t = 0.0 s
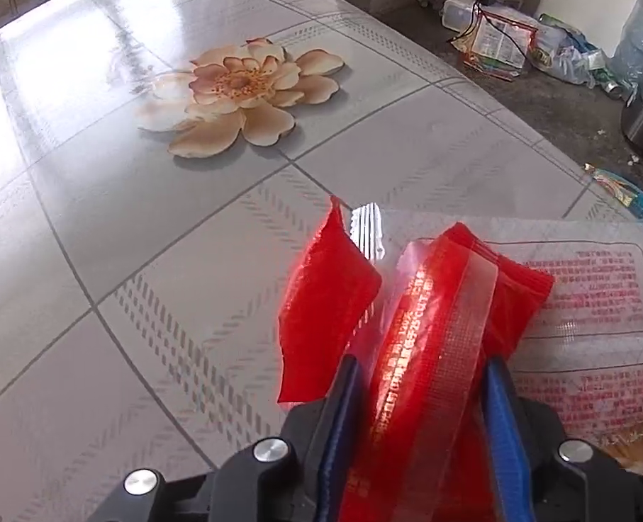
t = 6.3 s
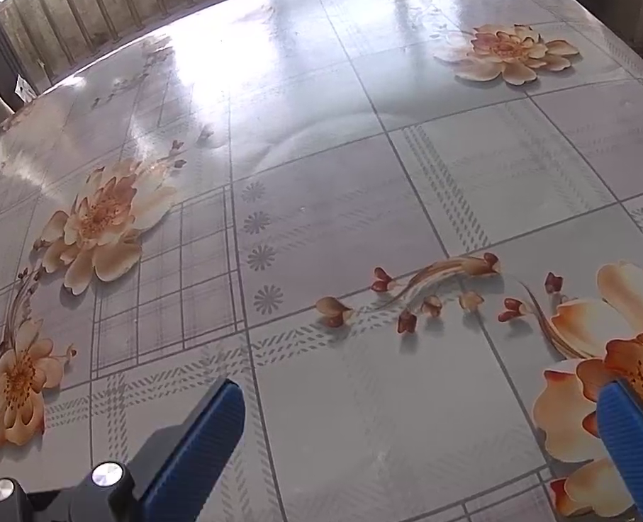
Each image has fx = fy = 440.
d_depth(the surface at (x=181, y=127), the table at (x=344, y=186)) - 0.08 m.
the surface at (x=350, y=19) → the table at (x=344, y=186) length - 0.22 m.
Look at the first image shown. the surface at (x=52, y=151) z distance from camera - 0.19 m.
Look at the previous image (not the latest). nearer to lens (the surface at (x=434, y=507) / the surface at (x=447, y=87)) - The surface at (x=434, y=507).
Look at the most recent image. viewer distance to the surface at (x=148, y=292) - 0.24 m.
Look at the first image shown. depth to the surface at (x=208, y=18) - 0.27 m.
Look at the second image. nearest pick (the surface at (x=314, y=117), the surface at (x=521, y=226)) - The surface at (x=521, y=226).
